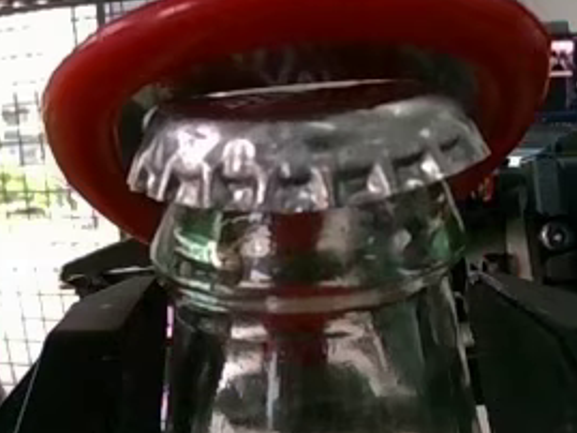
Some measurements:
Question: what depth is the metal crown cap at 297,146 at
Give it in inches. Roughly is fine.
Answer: 3 inches

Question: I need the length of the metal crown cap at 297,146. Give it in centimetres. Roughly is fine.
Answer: 3 centimetres

